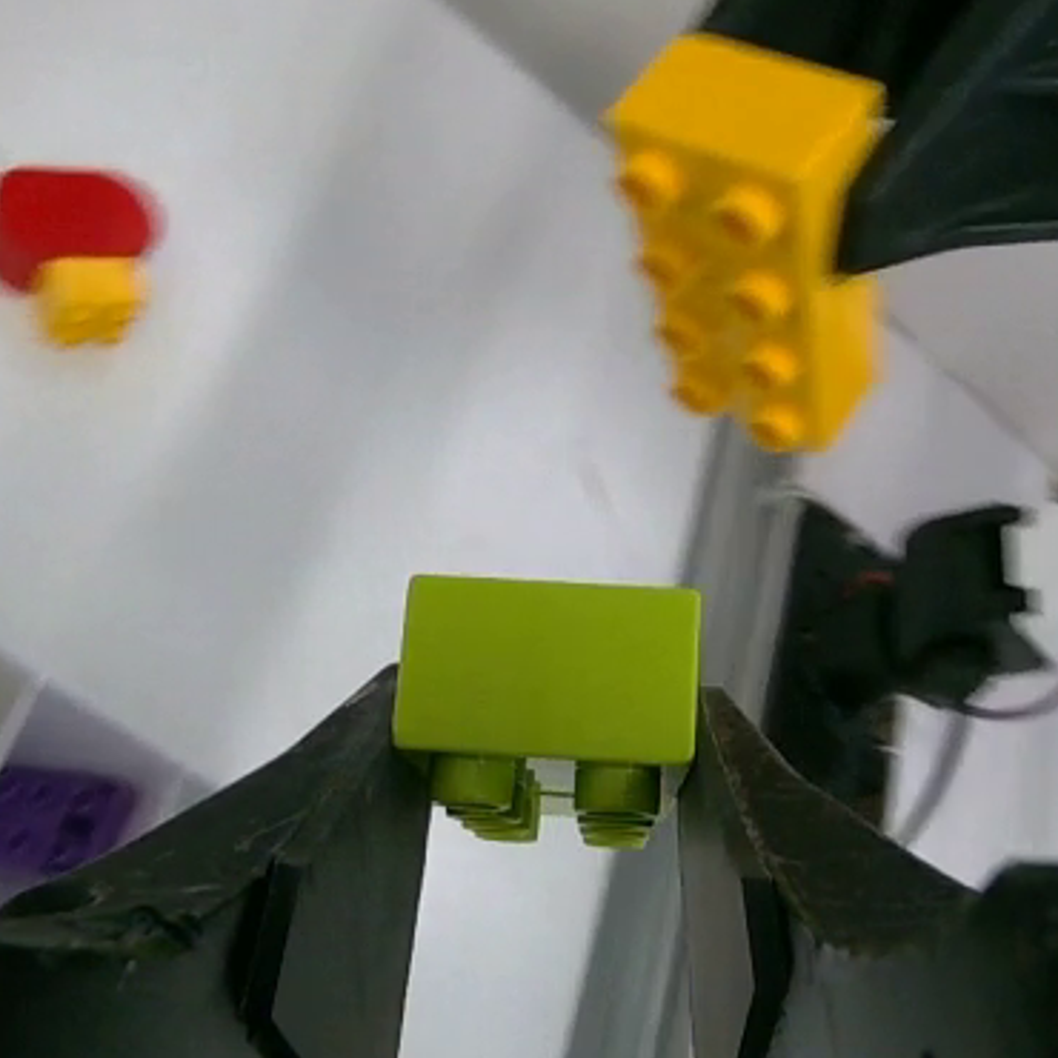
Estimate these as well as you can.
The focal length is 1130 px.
- A robot ignoring depth compares the image sizes of the lime-green brick @ (518, 667) and the purple brick @ (47, 822). Would it underestimate or overestimate the true size of the purple brick @ (47, 822) relative to the lime-green brick @ (518, 667)?
= underestimate
- Suppose the lime-green brick @ (518, 667) is to be moved into the purple brick @ (47, 822)'s column of the photo. Is the needed shift toward the right?
= no
- To make the lime-green brick @ (518, 667)'s bounding box enclose the purple brick @ (47, 822) as well, do you extend it on the left or right side?
= left
